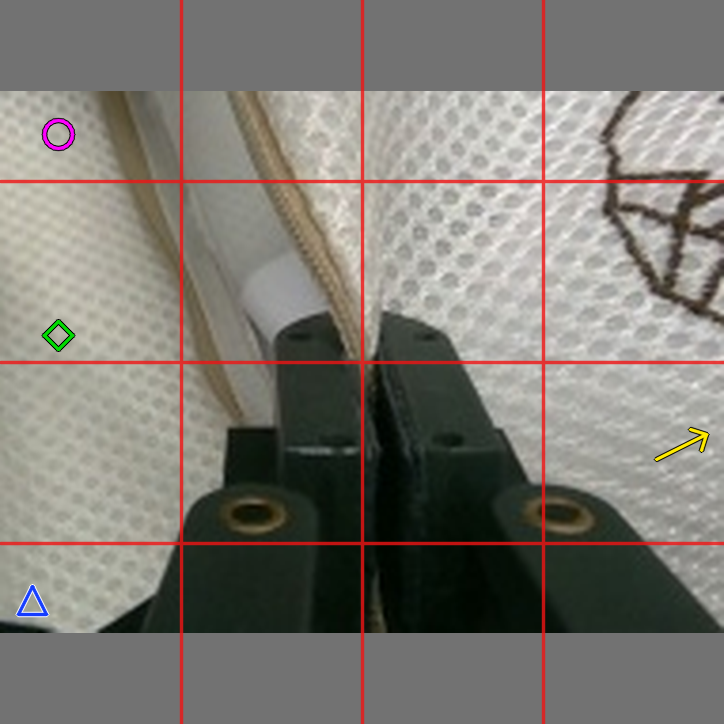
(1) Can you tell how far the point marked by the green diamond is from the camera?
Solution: 13.4 centimeters
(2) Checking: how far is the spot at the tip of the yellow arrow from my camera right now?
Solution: 11.7 centimeters
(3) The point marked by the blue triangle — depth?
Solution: 12.3 centimeters
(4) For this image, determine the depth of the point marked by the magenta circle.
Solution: 14.3 centimeters
